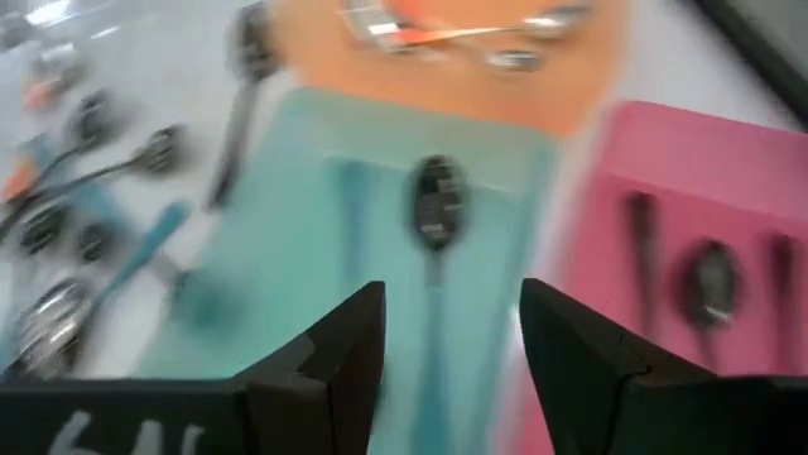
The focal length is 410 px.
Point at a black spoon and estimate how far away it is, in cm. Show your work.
Location: (711, 277)
Endpoints: (700, 347), (716, 242)
Span in pixels = √((716 - 700)² + (347 - 242)²) = 106 px
Real span ≈ 6.8 cm
Depth = focal length × real span / span in pixels = 410 × 6.8 / 106 = 26.3 cm
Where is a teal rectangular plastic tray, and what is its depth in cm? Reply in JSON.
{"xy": [312, 238], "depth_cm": 31.0}
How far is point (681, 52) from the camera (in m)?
0.342
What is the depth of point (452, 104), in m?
0.346
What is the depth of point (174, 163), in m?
0.354
